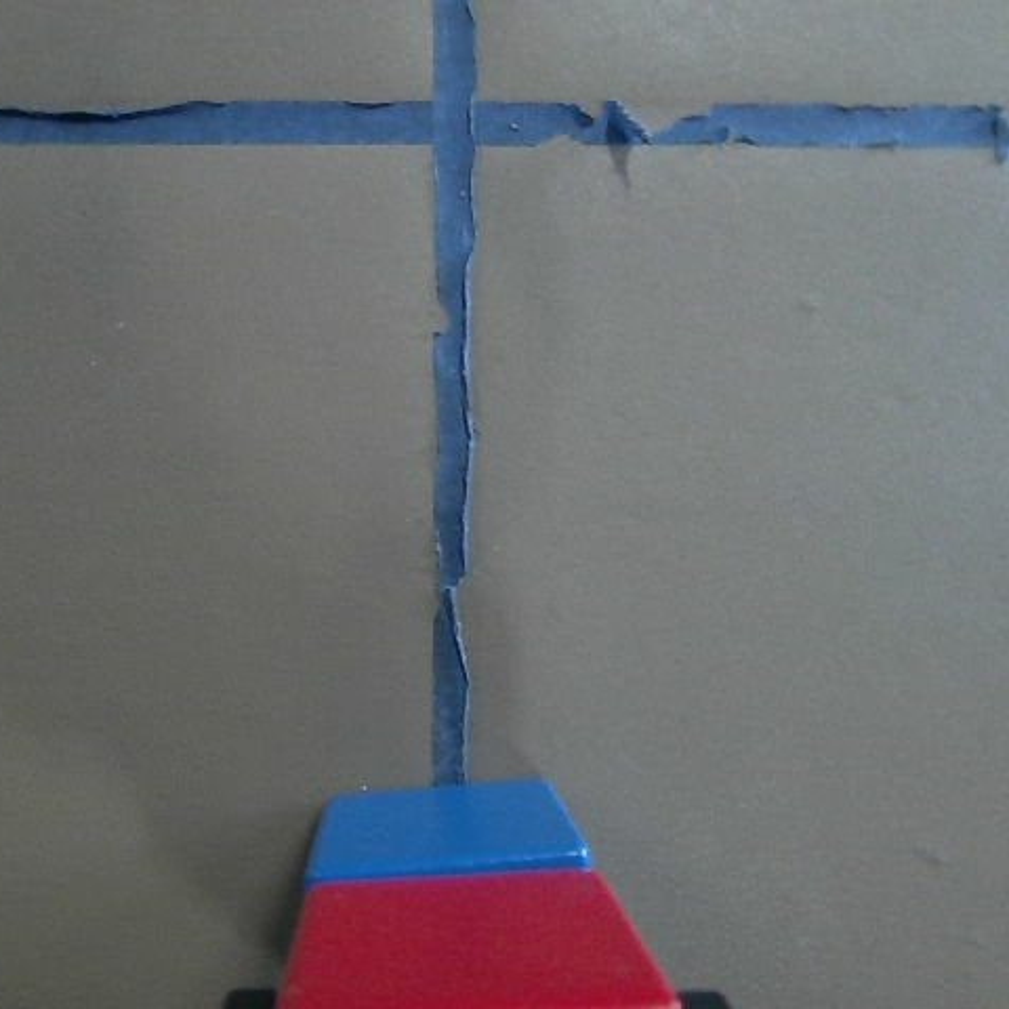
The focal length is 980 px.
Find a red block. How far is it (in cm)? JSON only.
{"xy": [501, 940], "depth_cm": 14.3}
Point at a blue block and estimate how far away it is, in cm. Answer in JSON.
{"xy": [505, 825], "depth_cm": 18.7}
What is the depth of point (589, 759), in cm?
21.8
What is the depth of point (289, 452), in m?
0.219
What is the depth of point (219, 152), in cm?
22.0
